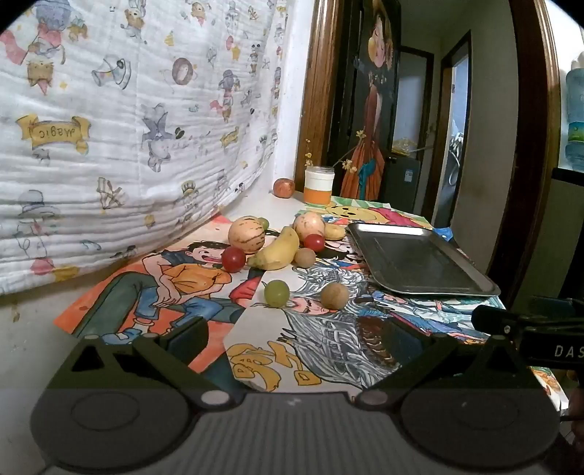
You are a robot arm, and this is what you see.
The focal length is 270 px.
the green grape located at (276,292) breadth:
2.5 centimetres.
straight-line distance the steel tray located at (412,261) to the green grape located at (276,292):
27.5 centimetres.
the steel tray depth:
42.8 centimetres.
